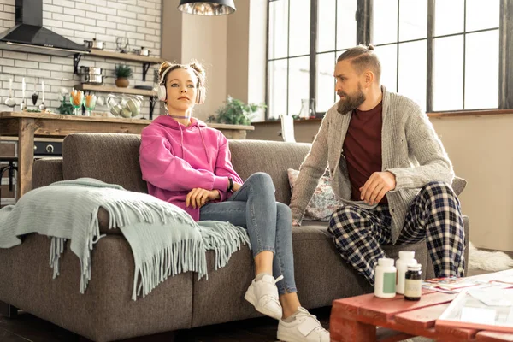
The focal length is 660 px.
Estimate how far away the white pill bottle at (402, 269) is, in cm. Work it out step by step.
Endpoints: (410, 251), (397, 293)
Real span ~ 11.8 cm
Span in pixels = sqrt((410 - 397)**2 + (293 - 251)**2) = 44 px
Distance = focal length * real span / span in pixels = 660 * 11.8 / 44 = 177.0 cm
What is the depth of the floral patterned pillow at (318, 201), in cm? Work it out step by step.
Endpoints: (288, 168), (327, 220)
Real span ~ 31.5 cm
Span in pixels = sqrt((327 - 288)**2 + (220 - 168)**2) = 65 px
Distance = focal length * real span / span in pixels = 660 * 31.5 / 65 = 319.8 cm
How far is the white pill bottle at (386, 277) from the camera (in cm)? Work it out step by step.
Endpoints: (385, 257), (385, 298)
Real span ~ 10.6 cm
Span in pixels = 298 - 257 = 41 px
Distance = focal length * real span / span in pixels = 660 * 10.6 / 41 = 170.6 cm
